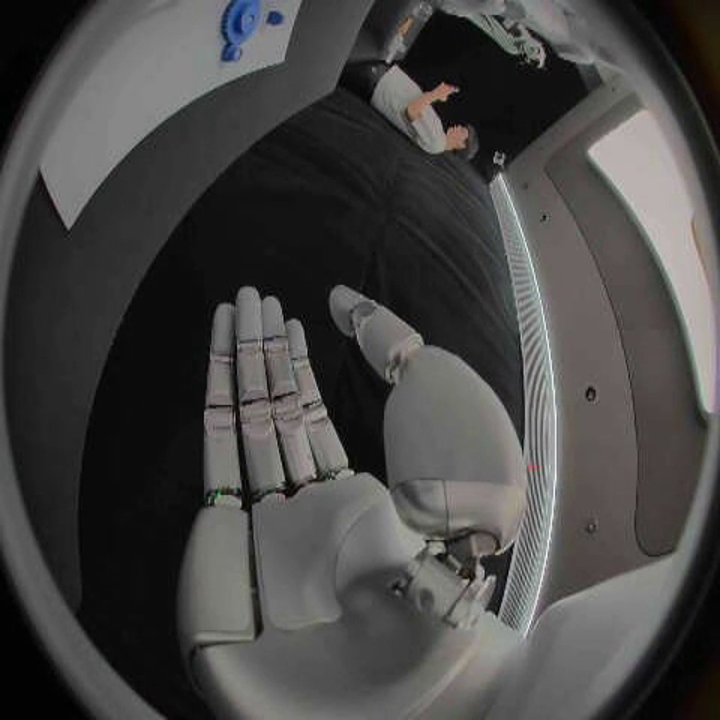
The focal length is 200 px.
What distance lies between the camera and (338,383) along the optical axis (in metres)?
0.55

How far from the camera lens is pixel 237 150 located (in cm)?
25.8

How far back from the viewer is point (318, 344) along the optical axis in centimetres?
55.3

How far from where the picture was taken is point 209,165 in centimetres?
21.1
